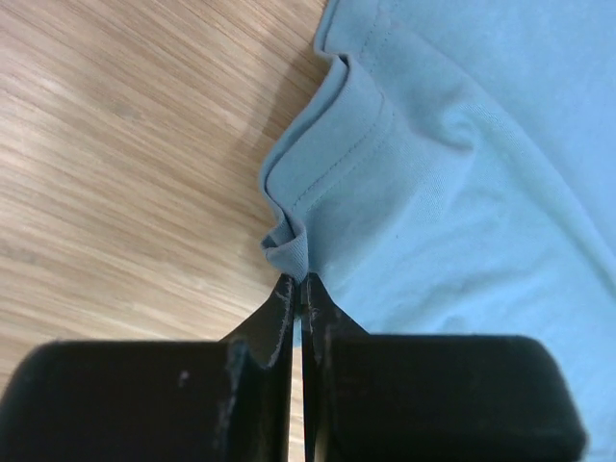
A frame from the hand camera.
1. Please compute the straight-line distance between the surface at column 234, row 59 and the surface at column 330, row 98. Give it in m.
0.041 m.
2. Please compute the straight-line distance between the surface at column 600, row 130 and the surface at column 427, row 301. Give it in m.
0.137 m.
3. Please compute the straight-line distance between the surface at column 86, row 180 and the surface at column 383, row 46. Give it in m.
0.131 m.
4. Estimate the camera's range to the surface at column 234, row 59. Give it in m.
0.144 m.
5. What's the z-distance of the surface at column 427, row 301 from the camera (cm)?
20.8 cm.
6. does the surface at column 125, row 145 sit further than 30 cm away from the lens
No.
